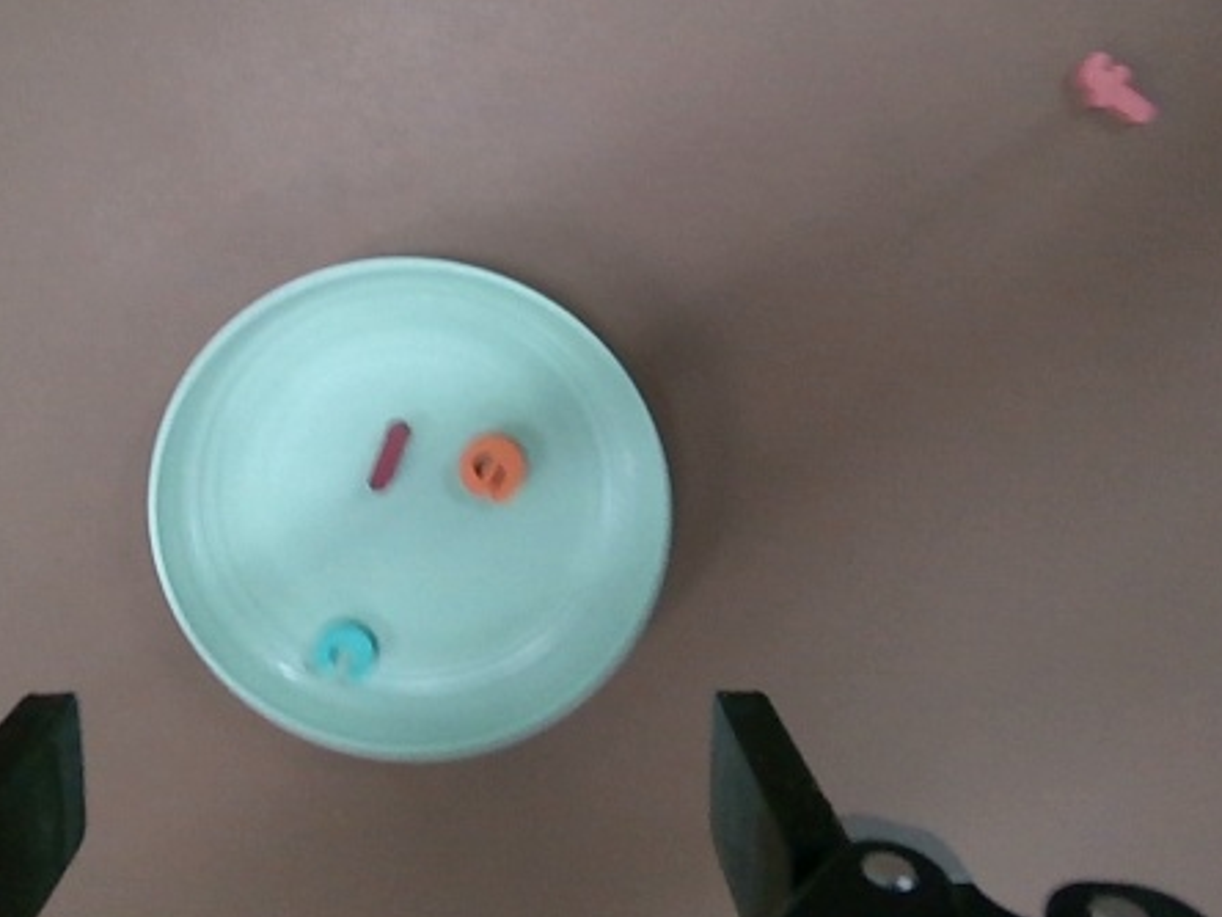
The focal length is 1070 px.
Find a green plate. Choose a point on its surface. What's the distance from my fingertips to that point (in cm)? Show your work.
Where the fingertips would meet: pixel (401, 715), depth ≈ 16.4 cm
Green plate: pixel (419, 618), depth ≈ 42.7 cm
Ahead = object depth - fingertip depth = 42.7 - 16.4 = 26.3 cm
Right of the fingertips ≈ -0.9 cm
Down from the fingertips ≈ 6.0 cm
Total distance = √(ahead² + right² + down²) = √(26.3² + (-0.9)² + 6.0²) = 27.0 cm
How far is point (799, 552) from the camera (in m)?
0.433
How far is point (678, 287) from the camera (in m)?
0.418
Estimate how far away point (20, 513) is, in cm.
42.9
